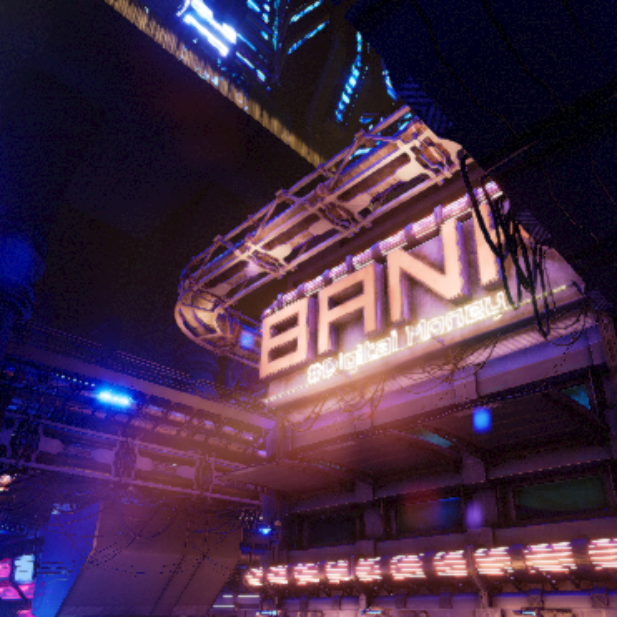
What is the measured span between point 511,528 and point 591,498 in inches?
102

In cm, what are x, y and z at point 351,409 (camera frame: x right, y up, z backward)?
(192, -445, -2210)

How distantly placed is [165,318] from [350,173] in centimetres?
6281

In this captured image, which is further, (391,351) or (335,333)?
(335,333)

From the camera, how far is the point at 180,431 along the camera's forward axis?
31.6 m

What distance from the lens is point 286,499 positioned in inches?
930

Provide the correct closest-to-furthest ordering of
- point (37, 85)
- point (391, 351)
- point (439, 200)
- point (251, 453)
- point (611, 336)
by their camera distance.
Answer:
point (611, 336) < point (391, 351) < point (439, 200) < point (251, 453) < point (37, 85)

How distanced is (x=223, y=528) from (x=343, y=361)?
18.9 m

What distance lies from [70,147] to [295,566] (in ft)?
227

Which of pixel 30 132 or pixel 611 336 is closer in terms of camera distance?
pixel 611 336

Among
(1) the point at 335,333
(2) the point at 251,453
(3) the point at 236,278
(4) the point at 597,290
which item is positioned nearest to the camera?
(4) the point at 597,290

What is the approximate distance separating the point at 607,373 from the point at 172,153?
75.5 m

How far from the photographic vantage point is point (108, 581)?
30389mm

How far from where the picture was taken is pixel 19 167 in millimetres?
72638

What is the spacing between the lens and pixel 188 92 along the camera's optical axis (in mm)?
81530

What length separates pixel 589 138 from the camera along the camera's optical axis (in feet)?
31.7

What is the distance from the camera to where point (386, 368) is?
69.7 ft

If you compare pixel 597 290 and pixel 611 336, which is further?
pixel 611 336

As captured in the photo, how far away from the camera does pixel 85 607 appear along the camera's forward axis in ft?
99.3

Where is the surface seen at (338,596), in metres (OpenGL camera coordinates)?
(1.23, -11.41, -19.61)

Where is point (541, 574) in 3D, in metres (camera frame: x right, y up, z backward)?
(6.88, -7.87, -14.28)

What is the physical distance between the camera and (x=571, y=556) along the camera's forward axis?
1348cm

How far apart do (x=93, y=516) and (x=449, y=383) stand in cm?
2278
